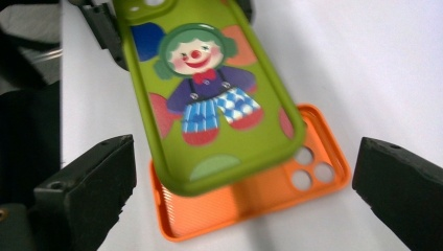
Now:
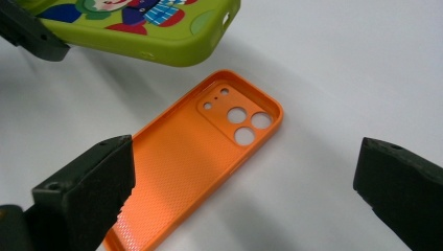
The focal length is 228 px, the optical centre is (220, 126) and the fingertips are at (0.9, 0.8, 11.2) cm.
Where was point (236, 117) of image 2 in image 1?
[302, 157]
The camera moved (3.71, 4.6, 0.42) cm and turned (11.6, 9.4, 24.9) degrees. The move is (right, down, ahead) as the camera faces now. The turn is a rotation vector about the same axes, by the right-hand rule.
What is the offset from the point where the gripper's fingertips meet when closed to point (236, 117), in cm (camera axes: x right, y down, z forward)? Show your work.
Same point in image 1: (302, 157)
Lens distortion: small
Corrected for the turn = (302, 157) rotated by (-11.6, -9.4, -24.9) degrees = (280, 172)
Shift in y = 172 - 117 = 55 px
Pixels from centre = 172 - 126 = 46 px
Depth = (focal length · move down - pixels from centre · move ahead) / shift = (228 · 4.6 - 46 · 0.42) / 55 = (1048.8 - 19.32) / 55 = 1029.48 / 55 = 18.7 cm
Right of the camera = (x - centre x) · depth / focal length = (236 - 220) · 18.7 / 228 = 1.3 cm
Down from the camera = (y - centre y) · depth / focal length = (117 - 126) · 18.7 / 228 = -0.7 cm
From the fingertips = (right, down, depth) - fingertips = (1.3, -0.7, 18.7) - (0.9, 0.8, 11.2) = (0.4, -1.5, 7.5) cm
Between the fingers? no
